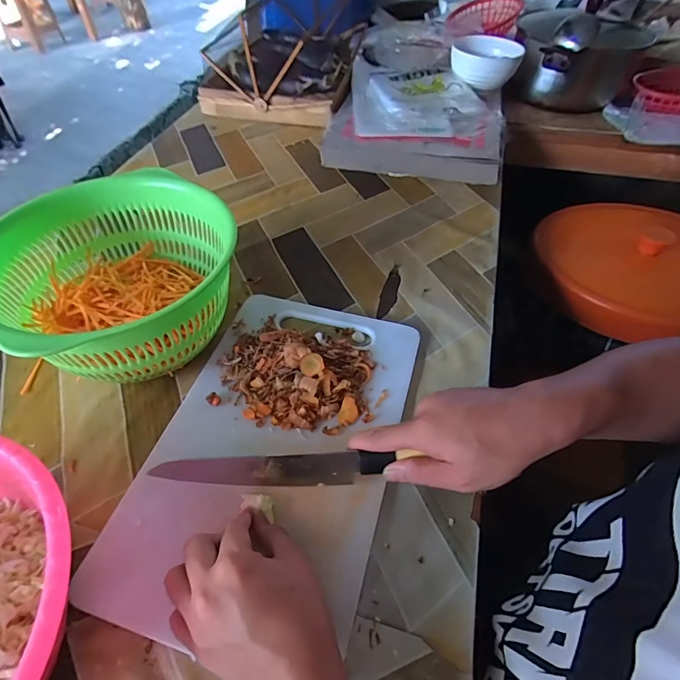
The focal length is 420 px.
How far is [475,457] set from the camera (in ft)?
0.89

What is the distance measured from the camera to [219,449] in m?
0.36

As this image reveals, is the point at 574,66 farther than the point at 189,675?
Yes

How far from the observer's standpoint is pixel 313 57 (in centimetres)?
83.8

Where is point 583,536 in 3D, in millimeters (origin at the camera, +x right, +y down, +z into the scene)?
(170, 138, 296)

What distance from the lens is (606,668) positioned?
189 millimetres

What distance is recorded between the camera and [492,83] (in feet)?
2.61

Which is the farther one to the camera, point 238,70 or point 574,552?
point 238,70

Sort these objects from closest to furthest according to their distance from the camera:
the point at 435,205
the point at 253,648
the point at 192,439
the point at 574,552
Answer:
the point at 253,648 → the point at 574,552 → the point at 192,439 → the point at 435,205

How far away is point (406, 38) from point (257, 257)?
24.20 inches

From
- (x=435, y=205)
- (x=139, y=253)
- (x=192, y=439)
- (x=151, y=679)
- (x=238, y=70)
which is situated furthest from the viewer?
(x=238, y=70)

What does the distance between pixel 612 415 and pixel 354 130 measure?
1.943ft

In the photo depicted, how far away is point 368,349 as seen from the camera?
1.429 ft

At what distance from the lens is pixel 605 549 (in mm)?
261

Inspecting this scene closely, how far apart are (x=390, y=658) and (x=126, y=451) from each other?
0.876ft

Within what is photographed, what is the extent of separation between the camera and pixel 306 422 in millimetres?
372

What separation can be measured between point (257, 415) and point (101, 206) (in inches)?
10.91

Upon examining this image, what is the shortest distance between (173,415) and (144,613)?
0.16 m

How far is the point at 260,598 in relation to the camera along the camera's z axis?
228 mm

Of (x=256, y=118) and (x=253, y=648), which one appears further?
(x=256, y=118)

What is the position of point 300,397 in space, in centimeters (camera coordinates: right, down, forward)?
(-3.7, 5.3, 38.2)

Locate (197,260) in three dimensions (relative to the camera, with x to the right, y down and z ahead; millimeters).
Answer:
(-161, -89, 472)

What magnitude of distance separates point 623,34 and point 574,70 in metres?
0.09
